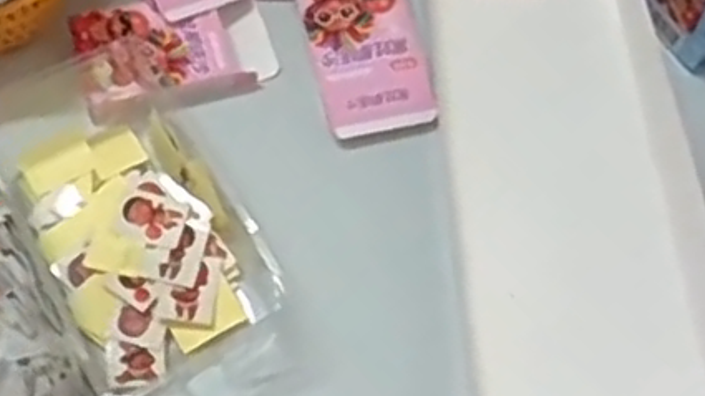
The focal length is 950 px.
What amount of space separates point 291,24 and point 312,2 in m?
0.028

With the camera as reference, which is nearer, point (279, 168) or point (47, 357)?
point (47, 357)

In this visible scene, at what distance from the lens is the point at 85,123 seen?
1.821 feet

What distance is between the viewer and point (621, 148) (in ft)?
1.929

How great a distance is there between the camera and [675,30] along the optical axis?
2.022ft

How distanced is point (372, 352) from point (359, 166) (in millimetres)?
109

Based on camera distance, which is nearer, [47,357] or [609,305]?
[47,357]

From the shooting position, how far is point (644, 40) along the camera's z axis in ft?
2.023

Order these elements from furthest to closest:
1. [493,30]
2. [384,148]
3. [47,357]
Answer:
1. [493,30]
2. [384,148]
3. [47,357]

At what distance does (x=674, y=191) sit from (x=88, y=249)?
0.330m

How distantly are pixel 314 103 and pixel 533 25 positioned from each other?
6.43 inches

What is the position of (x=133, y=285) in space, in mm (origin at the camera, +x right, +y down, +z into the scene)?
(-117, 47, 503)

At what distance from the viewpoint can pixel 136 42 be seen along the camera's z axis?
56.8cm

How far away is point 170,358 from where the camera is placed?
49.7cm

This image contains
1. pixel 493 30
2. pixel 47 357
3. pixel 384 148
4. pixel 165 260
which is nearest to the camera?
pixel 47 357

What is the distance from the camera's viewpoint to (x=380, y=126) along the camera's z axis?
56.7 cm

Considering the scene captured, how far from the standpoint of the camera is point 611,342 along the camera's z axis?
533 mm

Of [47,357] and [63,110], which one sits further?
[63,110]

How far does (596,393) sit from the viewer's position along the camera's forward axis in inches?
20.50

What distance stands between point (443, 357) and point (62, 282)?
212 millimetres

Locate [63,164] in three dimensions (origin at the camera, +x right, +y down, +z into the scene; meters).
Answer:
(-0.166, -0.019, 0.537)

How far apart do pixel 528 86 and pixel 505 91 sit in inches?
0.66

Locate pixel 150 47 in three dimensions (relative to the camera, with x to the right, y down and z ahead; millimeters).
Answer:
(-123, -91, 568)
